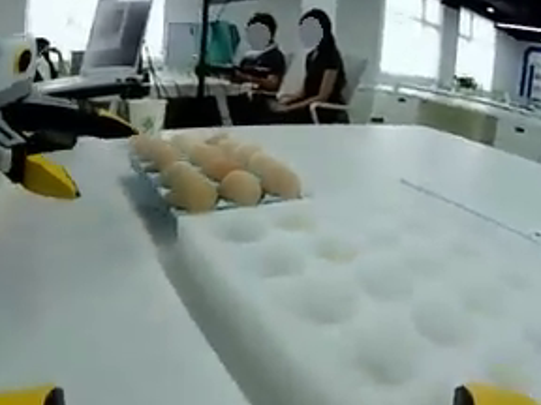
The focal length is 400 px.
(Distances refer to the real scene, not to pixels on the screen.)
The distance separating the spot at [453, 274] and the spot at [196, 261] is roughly 18.8 cm.
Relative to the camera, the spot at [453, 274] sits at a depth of 25.8 cm.
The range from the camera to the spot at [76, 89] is 74.8 cm.
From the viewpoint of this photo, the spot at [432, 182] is 59.8 cm away.
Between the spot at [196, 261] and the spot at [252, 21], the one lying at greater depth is the spot at [252, 21].
